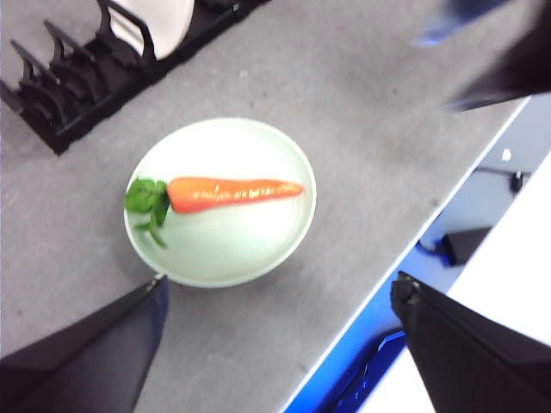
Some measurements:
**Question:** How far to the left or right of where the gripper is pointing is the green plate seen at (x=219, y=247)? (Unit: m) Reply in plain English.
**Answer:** Should be 0.07 metres to the left.

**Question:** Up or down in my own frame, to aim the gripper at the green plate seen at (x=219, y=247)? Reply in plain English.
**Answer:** It's down.

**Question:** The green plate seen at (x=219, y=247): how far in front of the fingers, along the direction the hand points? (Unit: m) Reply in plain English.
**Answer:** Roughly 0.25 metres.

